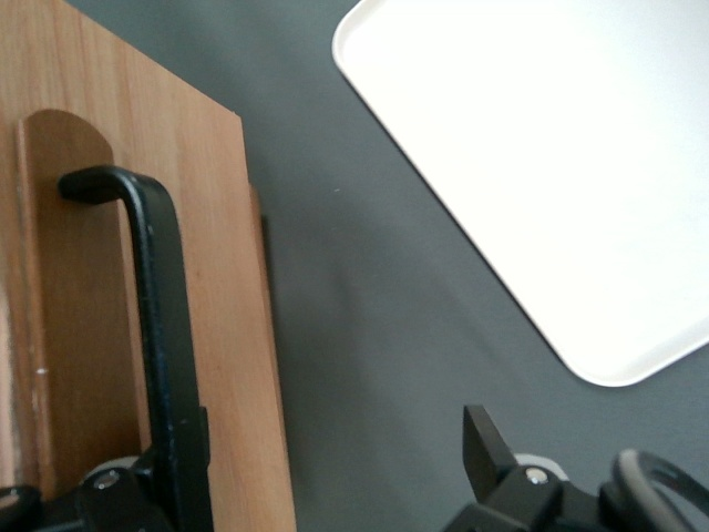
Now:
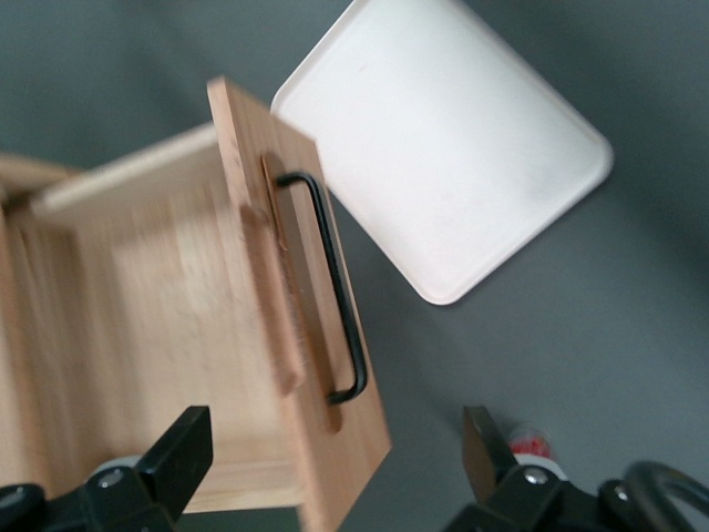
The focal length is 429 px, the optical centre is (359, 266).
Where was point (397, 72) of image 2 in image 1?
out of view
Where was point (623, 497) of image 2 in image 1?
on the gripper
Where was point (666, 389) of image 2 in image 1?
out of view
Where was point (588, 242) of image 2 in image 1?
out of view
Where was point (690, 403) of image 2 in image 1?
out of view
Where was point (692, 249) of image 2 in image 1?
out of view
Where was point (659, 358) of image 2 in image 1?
out of view
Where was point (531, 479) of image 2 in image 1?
on the gripper
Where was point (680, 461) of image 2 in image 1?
out of view
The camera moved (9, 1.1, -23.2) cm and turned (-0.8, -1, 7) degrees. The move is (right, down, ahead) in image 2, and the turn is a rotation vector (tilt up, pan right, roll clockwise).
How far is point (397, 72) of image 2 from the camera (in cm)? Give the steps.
In image 1: out of view, so can't triangulate
Depth ≈ 55.8 cm
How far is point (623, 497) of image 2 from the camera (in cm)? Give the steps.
In image 1: it moves with the camera, so can't triangulate
Depth ≈ 8.8 cm
